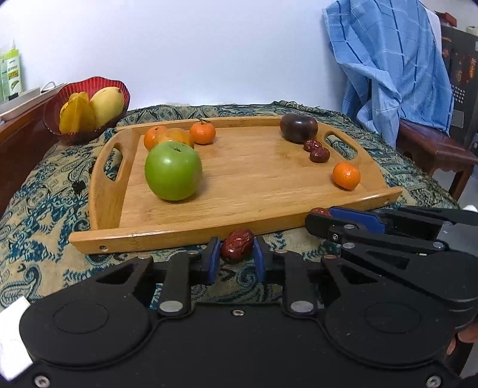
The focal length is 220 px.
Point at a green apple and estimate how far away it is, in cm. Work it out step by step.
Pixel: (173, 167)
Opposite edges: (144, 164), (201, 178)
Size in pixels = sqrt((201 - 144)**2 + (178 - 164)**2) = 59 px
True size ~ 5.9 cm
Distance = focal length * true size / size in pixels = 220 * 5.9 / 59 = 22.0 cm
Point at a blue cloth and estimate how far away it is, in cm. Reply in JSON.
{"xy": [384, 46], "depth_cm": 50.7}
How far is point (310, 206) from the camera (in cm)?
21.0
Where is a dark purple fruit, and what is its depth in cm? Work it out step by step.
Pixel: (298, 128)
Opposite edges: (279, 125), (317, 132)
Size in pixels = sqrt((317 - 279)**2 + (132 - 125)**2) = 39 px
True size ~ 6.5 cm
Distance = focal length * true size / size in pixels = 220 * 6.5 / 39 = 36.7 cm
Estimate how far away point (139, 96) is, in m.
0.619
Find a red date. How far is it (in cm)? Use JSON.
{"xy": [236, 247], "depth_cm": 17.3}
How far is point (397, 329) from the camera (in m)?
0.040
